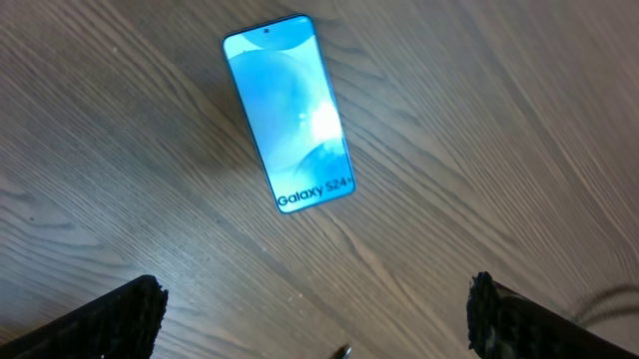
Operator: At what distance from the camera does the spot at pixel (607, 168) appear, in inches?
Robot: 13.9 inches
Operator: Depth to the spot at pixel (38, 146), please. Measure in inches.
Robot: 10.1 inches
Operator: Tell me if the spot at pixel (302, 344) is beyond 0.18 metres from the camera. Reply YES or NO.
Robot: YES
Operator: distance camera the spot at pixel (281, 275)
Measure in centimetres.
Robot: 32.4 centimetres
